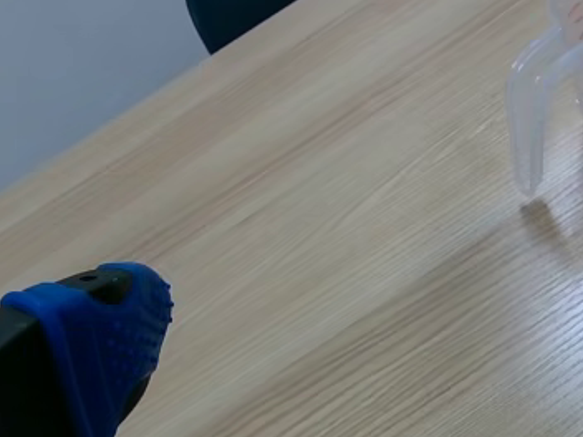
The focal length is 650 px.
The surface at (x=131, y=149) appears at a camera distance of 62 cm.
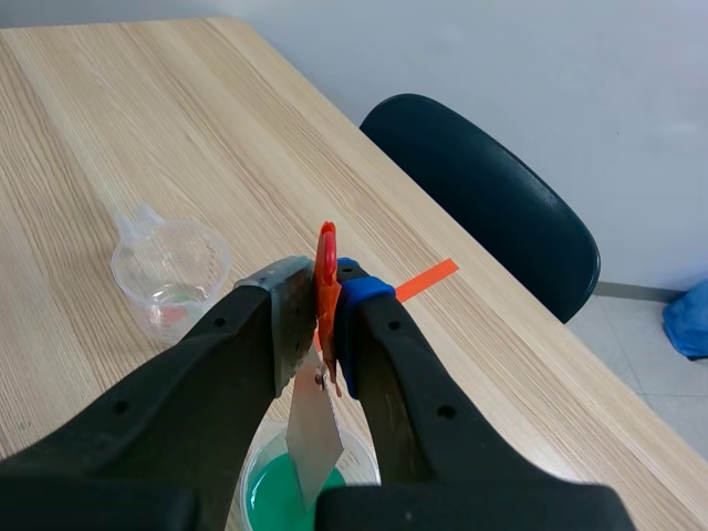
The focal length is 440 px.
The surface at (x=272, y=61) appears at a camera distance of 76 cm.
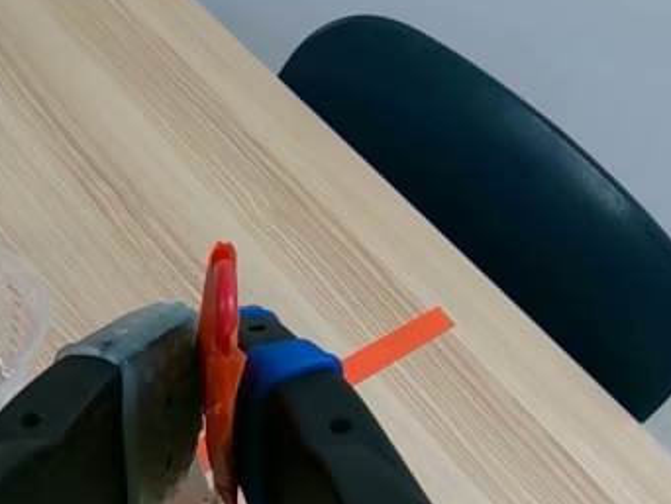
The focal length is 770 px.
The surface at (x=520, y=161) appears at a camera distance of 64 cm.
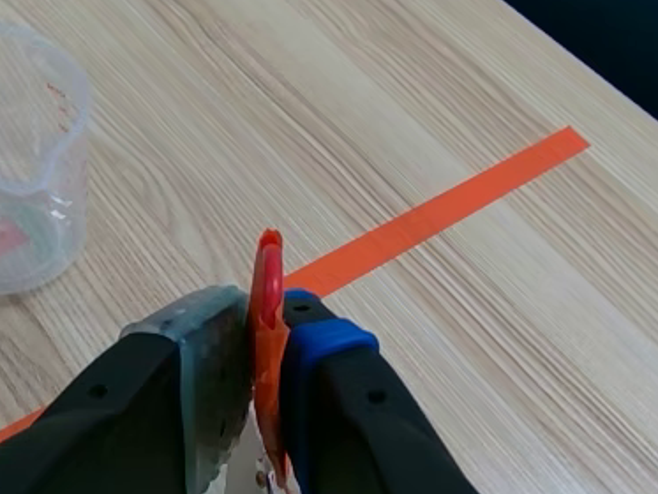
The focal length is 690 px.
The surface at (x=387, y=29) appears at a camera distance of 48 cm.
